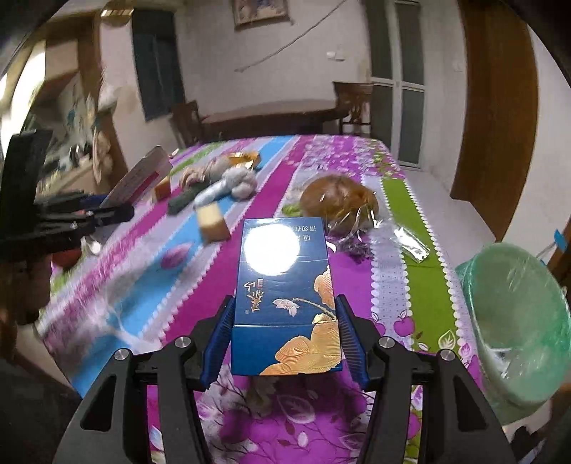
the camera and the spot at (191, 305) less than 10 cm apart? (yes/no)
No.
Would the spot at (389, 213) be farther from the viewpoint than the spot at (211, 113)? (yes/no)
No.
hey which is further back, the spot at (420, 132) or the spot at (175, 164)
The spot at (420, 132).
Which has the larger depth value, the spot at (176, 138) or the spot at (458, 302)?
The spot at (176, 138).
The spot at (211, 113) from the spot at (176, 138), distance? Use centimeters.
62.1 cm.
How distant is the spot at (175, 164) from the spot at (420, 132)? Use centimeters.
247.8 cm.
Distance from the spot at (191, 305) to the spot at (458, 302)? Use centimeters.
25.5 cm.
